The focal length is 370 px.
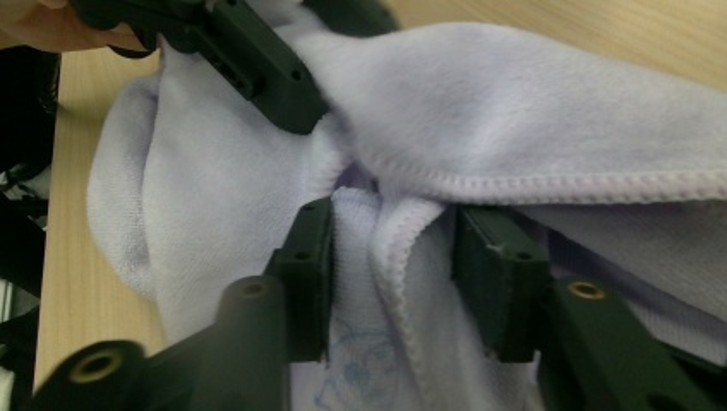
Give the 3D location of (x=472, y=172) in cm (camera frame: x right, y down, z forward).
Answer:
(2.6, -0.8, 8.9)

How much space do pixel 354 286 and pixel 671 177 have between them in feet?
0.228

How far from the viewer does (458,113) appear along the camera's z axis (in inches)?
3.66

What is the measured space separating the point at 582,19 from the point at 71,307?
0.292 meters

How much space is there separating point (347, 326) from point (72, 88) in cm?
34.1

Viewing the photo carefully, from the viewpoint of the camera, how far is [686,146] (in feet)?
0.241

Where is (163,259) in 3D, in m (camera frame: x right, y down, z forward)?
(-0.065, 0.018, 0.121)

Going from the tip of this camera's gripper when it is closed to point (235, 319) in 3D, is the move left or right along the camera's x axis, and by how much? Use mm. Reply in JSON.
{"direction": "left", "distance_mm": 29}

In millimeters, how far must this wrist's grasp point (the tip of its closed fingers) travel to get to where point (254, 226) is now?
43

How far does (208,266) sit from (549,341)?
0.309ft

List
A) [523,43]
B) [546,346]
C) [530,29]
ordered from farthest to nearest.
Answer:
[530,29] → [523,43] → [546,346]

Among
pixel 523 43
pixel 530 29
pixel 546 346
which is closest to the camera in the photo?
pixel 546 346

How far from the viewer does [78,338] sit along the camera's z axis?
0.170 meters

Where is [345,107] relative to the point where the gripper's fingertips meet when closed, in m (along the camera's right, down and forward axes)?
(-0.015, -0.040, 0.013)

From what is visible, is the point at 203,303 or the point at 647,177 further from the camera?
the point at 203,303

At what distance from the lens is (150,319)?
0.165 metres

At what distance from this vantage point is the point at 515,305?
70 millimetres

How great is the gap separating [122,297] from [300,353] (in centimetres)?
14.4

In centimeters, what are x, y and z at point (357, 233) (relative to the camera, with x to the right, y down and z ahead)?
(-0.1, 0.7, 9.6)

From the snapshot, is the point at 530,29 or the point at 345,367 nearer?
the point at 345,367

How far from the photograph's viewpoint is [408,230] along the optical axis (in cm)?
8.8

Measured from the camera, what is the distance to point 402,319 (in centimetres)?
8.3

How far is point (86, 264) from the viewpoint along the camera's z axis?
193mm

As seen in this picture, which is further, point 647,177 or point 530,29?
point 530,29

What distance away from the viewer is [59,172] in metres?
0.244

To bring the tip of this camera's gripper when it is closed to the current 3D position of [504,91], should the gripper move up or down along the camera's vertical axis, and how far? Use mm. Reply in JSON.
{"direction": "up", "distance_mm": 34}

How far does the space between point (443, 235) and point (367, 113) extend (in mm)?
43
